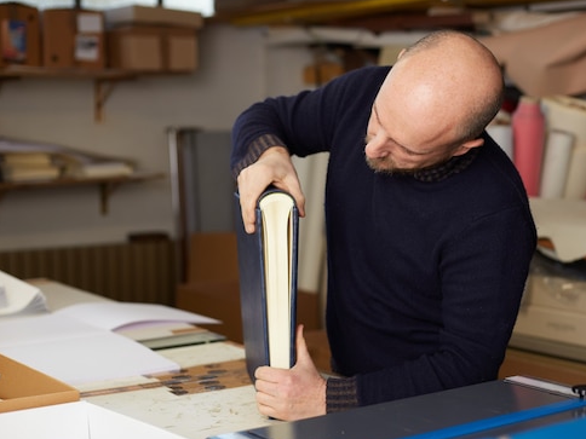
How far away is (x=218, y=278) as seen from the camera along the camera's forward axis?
17.5ft

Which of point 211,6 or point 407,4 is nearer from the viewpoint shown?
point 407,4

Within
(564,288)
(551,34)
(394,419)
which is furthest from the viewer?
(551,34)

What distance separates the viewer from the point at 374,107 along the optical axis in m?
1.74

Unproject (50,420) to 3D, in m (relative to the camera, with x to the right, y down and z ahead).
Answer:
(-0.35, 0.29, 1.47)

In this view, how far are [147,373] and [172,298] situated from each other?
13.1 feet

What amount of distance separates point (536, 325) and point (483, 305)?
179cm

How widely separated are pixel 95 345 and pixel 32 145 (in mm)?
3227

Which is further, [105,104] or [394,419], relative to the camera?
[105,104]

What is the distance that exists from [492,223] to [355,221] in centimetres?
34

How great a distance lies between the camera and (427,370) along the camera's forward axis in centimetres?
172

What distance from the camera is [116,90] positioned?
575cm

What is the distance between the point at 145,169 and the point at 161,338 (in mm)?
3707

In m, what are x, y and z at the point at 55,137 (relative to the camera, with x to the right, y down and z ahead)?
(-1.29, -0.45, 5.54)

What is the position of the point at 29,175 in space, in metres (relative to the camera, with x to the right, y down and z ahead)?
(-1.31, -0.22, 5.09)

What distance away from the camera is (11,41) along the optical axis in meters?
4.93

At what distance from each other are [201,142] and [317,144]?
12.3ft

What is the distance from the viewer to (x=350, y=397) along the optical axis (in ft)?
5.49

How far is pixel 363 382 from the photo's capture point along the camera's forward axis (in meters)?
1.70

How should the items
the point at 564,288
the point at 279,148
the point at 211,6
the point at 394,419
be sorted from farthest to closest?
the point at 211,6
the point at 564,288
the point at 279,148
the point at 394,419

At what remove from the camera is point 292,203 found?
1.69m

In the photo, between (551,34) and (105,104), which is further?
(105,104)

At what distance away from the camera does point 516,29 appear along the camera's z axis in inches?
179
